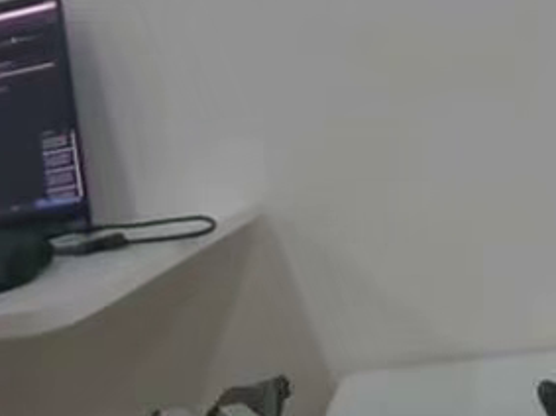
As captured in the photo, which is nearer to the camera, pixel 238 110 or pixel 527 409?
pixel 527 409

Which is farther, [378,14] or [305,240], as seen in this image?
[305,240]

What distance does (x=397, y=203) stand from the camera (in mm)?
674

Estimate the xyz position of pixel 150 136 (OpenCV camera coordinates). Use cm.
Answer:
(-13.5, -7.7, 74.6)

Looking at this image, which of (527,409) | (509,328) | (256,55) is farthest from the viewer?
(256,55)

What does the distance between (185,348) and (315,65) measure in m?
0.35

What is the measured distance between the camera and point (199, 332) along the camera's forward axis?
0.76 meters

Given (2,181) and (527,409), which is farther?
(2,181)

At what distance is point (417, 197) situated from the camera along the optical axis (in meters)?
0.67

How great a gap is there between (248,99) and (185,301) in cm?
23.9

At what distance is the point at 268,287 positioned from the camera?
72.9cm

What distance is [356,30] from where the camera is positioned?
0.66 m

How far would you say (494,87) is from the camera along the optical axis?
2.068ft

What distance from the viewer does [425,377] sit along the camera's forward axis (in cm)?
65.0

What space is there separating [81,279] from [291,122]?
0.31 m

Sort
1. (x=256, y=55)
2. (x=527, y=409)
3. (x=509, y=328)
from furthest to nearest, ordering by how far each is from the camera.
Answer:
(x=256, y=55) > (x=509, y=328) > (x=527, y=409)

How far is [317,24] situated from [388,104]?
0.11 meters

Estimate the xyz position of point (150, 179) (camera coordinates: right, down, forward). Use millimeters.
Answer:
(-137, -31, 753)

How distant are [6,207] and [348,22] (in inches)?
16.09

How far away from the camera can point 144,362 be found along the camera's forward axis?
0.79 metres

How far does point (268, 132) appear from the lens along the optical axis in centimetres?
70.6

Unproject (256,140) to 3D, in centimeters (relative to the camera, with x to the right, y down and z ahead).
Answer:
(-2.0, -7.2, 71.1)

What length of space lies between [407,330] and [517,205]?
0.18 m
